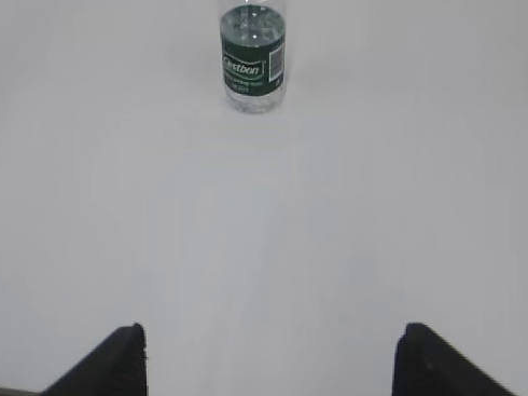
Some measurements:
Along the line the hand is pointing, how far ahead of the fingertips does the bottle lie? Roughly is fine. Answer in a sentence.
Answer:
Moving straight along its axis, the tool tip reaches the level of the bottle after 37 cm.
